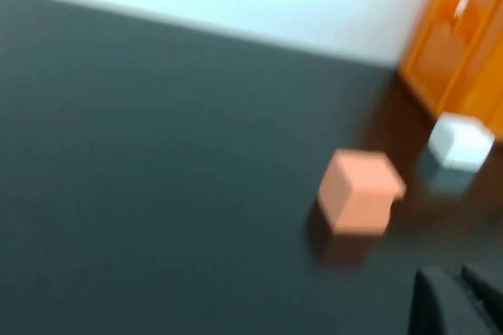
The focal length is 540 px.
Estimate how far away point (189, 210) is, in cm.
33.2
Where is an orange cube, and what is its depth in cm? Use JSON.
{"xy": [358, 190], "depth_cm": 33.3}
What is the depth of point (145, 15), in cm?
56.5
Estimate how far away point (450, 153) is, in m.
0.46
